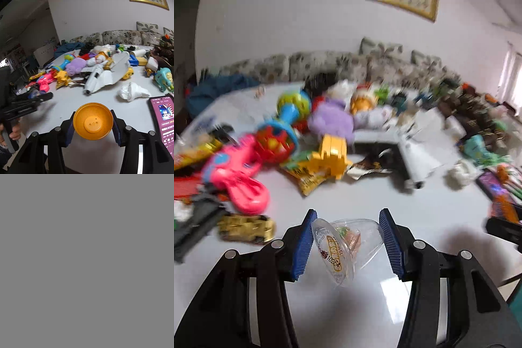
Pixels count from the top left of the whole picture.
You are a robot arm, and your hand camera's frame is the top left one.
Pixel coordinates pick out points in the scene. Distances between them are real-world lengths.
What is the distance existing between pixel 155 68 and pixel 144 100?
4.89 inches

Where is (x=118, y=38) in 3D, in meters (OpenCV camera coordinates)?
(0.583, -0.958, 1.295)

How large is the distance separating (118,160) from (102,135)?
0.243 feet

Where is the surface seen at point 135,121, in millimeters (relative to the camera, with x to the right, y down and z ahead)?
(96, 68, 132)

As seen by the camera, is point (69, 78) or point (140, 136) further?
point (69, 78)

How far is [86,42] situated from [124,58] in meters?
1.620

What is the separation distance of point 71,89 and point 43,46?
10.864 feet

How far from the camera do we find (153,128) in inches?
4.10

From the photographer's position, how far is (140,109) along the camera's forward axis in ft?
0.482

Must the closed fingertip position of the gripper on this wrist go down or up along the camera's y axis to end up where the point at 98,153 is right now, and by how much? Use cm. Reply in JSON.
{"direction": "down", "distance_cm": 6.9}

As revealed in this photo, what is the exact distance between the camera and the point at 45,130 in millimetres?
172

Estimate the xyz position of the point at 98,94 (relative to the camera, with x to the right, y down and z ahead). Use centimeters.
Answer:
(3.2, 2.1, 22.0)

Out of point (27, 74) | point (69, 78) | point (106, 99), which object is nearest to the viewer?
point (106, 99)

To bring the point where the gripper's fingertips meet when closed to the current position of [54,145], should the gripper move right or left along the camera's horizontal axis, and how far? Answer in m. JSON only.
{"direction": "left", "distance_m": 0.039}

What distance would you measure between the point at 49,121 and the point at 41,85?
19.0 cm

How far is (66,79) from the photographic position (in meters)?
0.275

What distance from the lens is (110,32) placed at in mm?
1306

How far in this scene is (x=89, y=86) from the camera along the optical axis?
0.708ft

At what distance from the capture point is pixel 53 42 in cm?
299.9

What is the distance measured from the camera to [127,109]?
0.529ft

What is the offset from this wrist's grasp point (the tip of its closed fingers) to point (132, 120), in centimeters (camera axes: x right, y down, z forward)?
(8.0, 2.1, 1.0)

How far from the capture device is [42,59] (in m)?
2.715

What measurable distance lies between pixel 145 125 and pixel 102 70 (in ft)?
0.649

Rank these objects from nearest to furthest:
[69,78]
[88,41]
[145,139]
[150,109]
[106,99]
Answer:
[145,139]
[150,109]
[106,99]
[69,78]
[88,41]

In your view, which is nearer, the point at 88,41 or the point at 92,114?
the point at 92,114

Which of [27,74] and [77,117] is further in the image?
[27,74]

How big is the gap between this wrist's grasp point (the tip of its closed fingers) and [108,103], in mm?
74
